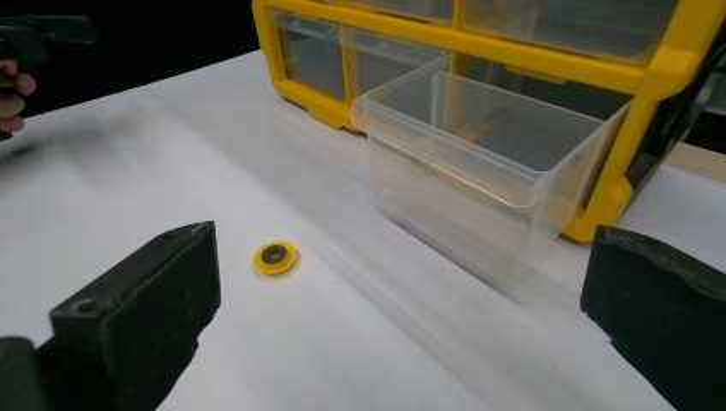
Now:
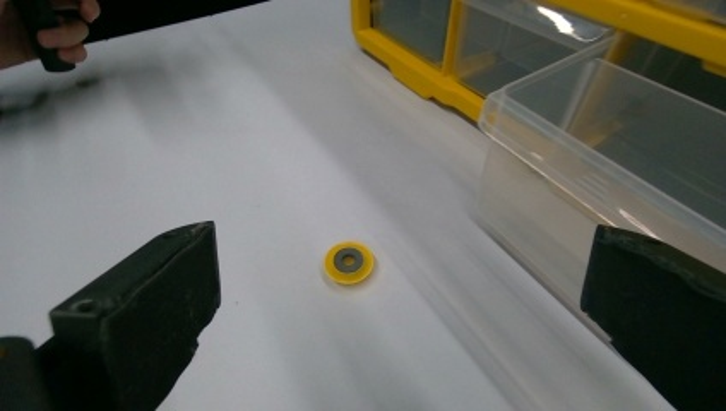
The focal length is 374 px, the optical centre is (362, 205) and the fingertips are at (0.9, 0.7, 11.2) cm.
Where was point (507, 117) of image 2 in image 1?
[377, 116]
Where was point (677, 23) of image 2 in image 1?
[482, 41]
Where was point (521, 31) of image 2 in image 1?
[402, 66]
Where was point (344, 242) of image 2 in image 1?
[270, 241]
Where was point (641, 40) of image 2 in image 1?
[469, 57]
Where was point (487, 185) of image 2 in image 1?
[377, 177]
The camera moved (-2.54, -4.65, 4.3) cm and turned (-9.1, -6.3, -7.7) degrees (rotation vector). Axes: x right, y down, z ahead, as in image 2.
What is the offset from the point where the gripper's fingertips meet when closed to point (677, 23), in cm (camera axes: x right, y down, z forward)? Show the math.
Match in image 1: (482, 41)
Lens distortion: small
Without the rotation = (482, 41) rotated by (9.1, 6.3, 7.7) degrees = (571, -22)
Disparity in x = 571 − 677 = -106 px
Pixels from centre = 571 − 362 = 209 px
Depth = (focal length × move right − pixels from centre × move ahead) / disparity = (374 × (-2.54) − 209 × 4.3) / (-106) = (-949.96 − 898.7) / (-106) = -1848.66 / (-106) = 17.4 cm
Right of the camera ≈ 14.8 cm
Down from the camera ≈ -8.6 cm
From the fingertips = (right, down, depth) − fingertips = (14.8, -8.6, 17.4) − (0.9, 0.7, 11.2) = (13.9, -9.3, 6.2) cm
Between the fingers? no
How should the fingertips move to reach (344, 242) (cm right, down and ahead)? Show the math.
Match in image 1: (270, 241)
Lens distortion: small
Without the rotation = (270, 241) rotated by (9.1, 6.3, 7.7) degrees = (313, 172)
Disparity in y = 172 − 242 = -70 px
Pixels from centre = 172 − 205 = -33 px
Depth = (focal length × move down − pixels from centre × move ahead) / disparity = (374 × (-4.65) − (-33) × 4.3) / (-70) = (-1739.1 − (-141.9)) / (-70) = -1597.2 / (-70) = 22.8 cm
Right of the camera = (x − centre x) × depth / focal length = (344 − 362) × 22.8 / 374 = -1.1 cm
Down from the camera = (y − centre y) × depth / focal length = (242 − 205) × 22.8 / 374 = 2.3 cm
From the fingertips = (right, down, depth) − fingertips = (-1.1, 2.3, 22.8) − (0.9, 0.7, 11.2) = (-2.0, 1.6, 11.6) cm
Between the fingers? no
